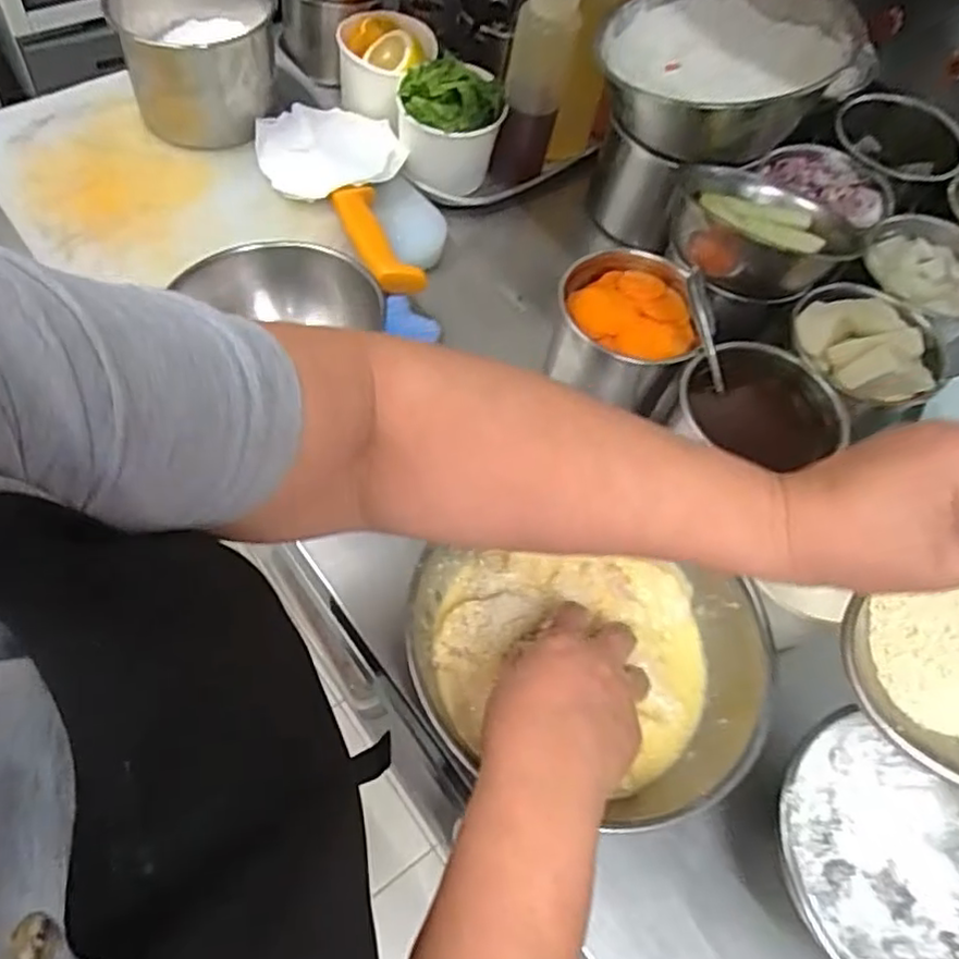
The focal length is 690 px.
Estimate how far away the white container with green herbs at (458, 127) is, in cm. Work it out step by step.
Edge pixels: (451, 55), (451, 198)
Physical size ≈ 13.9 cm
Apparent size = 198 - 55 = 143 px
Distance = focal length * physical size / apparent size = 690 * 13.9 / 143 = 67.1 cm
